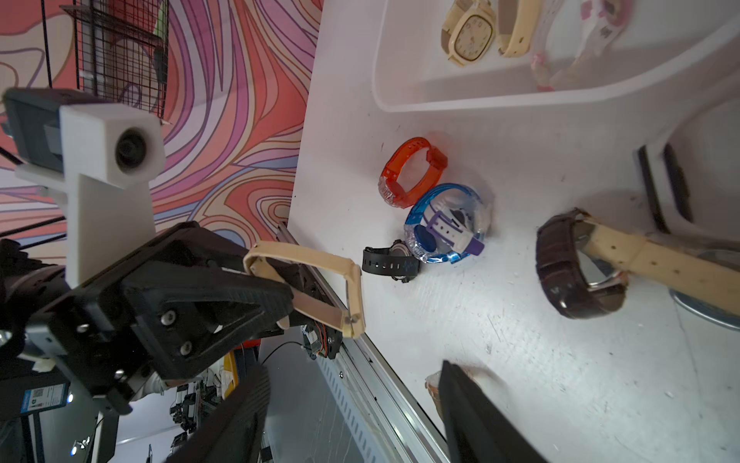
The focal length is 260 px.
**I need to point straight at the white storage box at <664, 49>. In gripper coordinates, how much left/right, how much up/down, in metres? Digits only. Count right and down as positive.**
(0.172, -0.108)

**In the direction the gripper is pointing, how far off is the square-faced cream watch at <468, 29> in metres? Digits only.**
0.220

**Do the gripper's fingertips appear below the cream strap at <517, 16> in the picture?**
yes

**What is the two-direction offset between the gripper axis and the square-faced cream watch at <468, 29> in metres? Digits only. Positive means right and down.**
(0.096, -0.134)

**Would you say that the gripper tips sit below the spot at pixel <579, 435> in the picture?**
no

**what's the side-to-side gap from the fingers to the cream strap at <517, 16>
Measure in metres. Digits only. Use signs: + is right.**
0.119

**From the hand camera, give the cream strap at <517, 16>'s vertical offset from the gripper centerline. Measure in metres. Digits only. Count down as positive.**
-0.136

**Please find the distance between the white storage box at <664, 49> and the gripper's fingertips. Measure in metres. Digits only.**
0.233

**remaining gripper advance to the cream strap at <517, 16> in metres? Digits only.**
0.183

